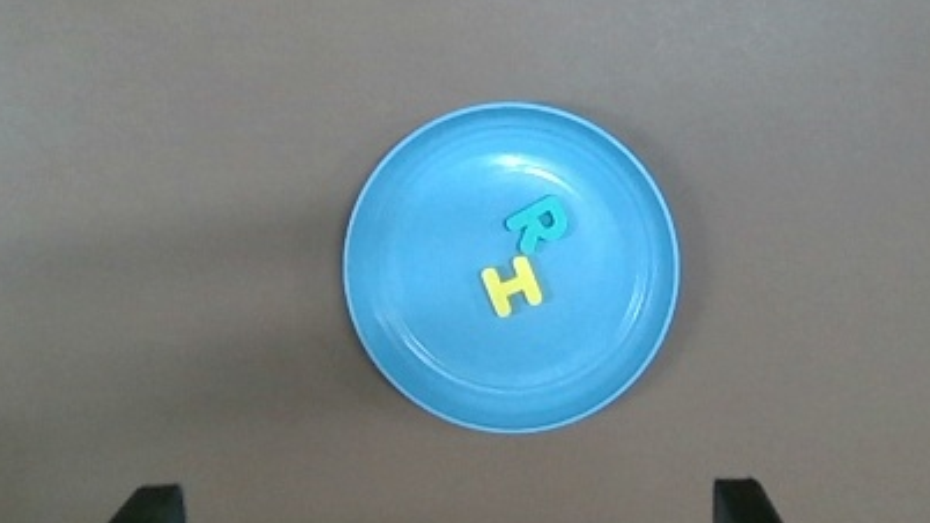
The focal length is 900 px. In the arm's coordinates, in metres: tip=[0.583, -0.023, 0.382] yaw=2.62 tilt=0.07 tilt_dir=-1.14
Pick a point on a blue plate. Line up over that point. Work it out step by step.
Blue plate: at (438, 348)
Spot straight below the gripper: (525, 221)
Gap right in the image: about -0.054 m
Gap up in the image: about -0.077 m
Image right, in the arm's axes = (cos(yaw), sin(yaw)) = (cos(2.62), sin(2.62)) = (-0.867, 0.498)
Image up, in the arm's axes = (-sin(yaw), cos(yaw)) = (-0.498, -0.867)
Move = gap right * image right + gap up * image up = -0.054 * (-0.867, 0.498) + (-0.077) * (-0.498, -0.867) = (0.085, 0.040) m
New position = tip + move = (0.583, -0.023) + (0.085, 0.040) = (0.668, 0.017) m
Distance to move = sqrt(0.085^2 + 0.040^2) = 0.094 m
Already lined up (within 0.02 m)? 0.094 >= 0.02, so no
